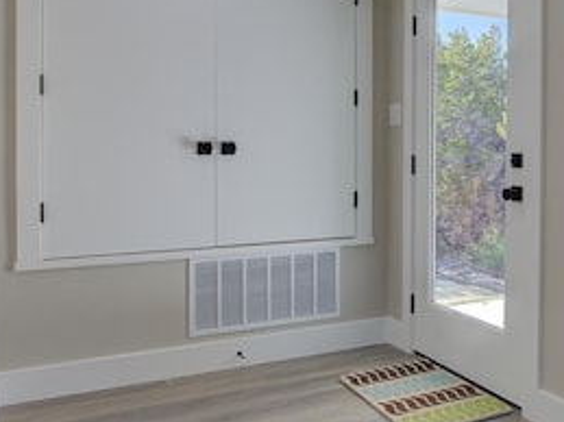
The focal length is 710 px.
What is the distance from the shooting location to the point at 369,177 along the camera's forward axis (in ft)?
13.0

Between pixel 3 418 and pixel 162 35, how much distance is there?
1.81 m

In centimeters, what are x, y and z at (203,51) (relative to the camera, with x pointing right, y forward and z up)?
(-35, 360, 78)

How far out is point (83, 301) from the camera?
139 inches

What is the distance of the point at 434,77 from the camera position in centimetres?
351

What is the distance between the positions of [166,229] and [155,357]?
0.62 metres

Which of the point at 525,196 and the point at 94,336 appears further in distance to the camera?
the point at 94,336

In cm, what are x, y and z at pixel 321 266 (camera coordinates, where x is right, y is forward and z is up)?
(23, 392, -30)

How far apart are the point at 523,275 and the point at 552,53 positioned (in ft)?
2.98

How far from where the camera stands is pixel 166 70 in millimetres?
3545

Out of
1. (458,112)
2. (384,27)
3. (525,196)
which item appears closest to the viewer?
(525,196)

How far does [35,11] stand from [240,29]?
90cm

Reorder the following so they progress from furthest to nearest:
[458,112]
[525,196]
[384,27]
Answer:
1. [384,27]
2. [458,112]
3. [525,196]

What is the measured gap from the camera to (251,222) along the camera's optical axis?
3.76 metres

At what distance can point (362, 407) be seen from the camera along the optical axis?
3.07m

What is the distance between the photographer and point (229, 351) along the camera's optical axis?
3751 mm

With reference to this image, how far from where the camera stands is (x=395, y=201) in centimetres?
395

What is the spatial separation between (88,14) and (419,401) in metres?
2.28

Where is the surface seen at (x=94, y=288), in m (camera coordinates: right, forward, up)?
(-0.83, 3.55, -0.36)

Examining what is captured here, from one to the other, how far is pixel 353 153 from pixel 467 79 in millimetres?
879

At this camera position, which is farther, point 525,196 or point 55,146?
point 55,146

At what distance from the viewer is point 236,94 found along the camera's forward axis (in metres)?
3.68

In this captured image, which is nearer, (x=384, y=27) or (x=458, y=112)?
(x=458, y=112)
